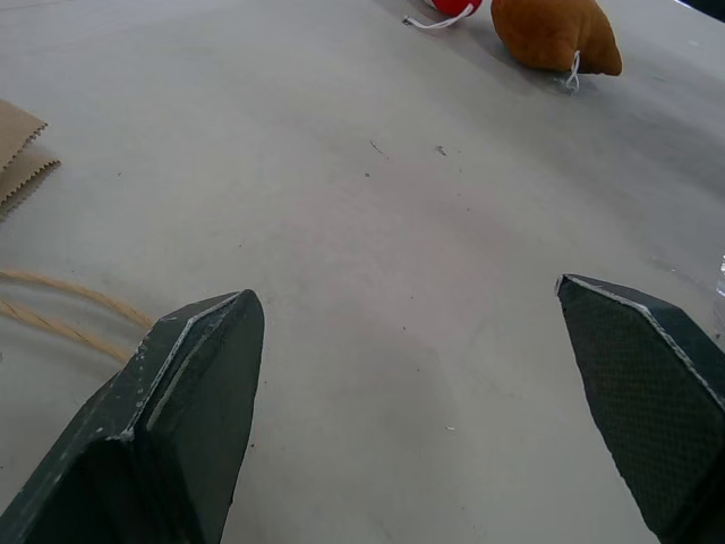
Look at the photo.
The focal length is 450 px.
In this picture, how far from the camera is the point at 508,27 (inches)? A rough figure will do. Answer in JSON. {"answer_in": 12}
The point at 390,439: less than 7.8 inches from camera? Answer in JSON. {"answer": true}
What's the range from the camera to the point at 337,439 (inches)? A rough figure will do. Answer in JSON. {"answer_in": 5}
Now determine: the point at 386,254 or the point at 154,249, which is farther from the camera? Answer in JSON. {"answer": "point at 386,254"}
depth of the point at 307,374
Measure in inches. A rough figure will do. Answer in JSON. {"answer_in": 5}
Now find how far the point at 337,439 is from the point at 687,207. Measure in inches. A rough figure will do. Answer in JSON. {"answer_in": 10}
